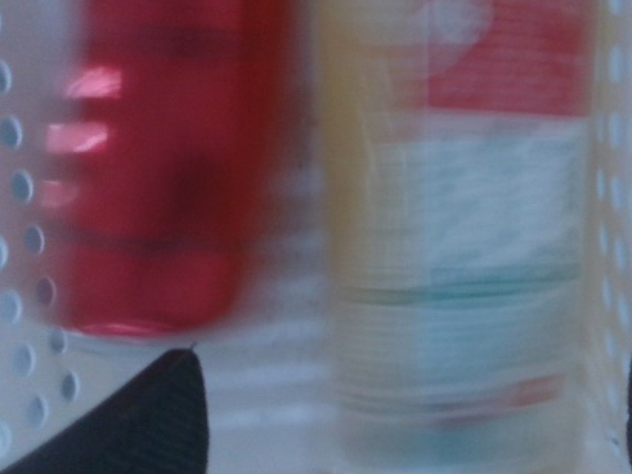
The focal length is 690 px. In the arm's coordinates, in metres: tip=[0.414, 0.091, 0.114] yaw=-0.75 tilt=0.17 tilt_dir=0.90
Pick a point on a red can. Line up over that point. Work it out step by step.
Red can: at (154, 141)
Spot straight below the gripper: (411, 278)
Error right in the image: about -0.068 m
Error up in the image: about 0.039 m
Image right, in the arm's axes = (cos(yaw), sin(yaw)) = (cos(-0.75), sin(-0.75)) = (0.732, -0.682)
Image up, in the arm's axes = (-sin(yaw), cos(yaw)) = (0.682, 0.732)
Move = error right * image right + error up * image up = -0.068 * (0.732, -0.682) + 0.039 * (0.682, 0.732) = (-0.023, 0.075) m
New position = tip + move = (0.414, 0.091) + (-0.023, 0.075) = (0.391, 0.166) m
Distance to move = sqrt((-0.023)^2 + 0.075^2) = 0.078 m
Lined up before moving (within 0.02 m)? 0.078 >= 0.02, so no
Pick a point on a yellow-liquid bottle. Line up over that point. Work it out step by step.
Yellow-liquid bottle: at (462, 204)
Spot straight below the gripper: (411, 278)
Error right in the image: about 0.014 m
Error up in the image: about 0.020 m
Image right, in the arm's axes = (cos(yaw), sin(yaw)) = (cos(-0.75), sin(-0.75)) = (0.732, -0.682)
Image up, in the arm's axes = (-sin(yaw), cos(yaw)) = (0.682, 0.732)
Move = error right * image right + error up * image up = 0.014 * (0.732, -0.682) + 0.020 * (0.682, 0.732) = (0.024, 0.005) m
New position = tip + move = (0.414, 0.091) + (0.024, 0.005) = (0.438, 0.096) m
Distance to move = sqrt(0.024^2 + 0.005^2) = 0.025 m
Lined up before moving (within 0.02 m)? 0.025 >= 0.02, so no
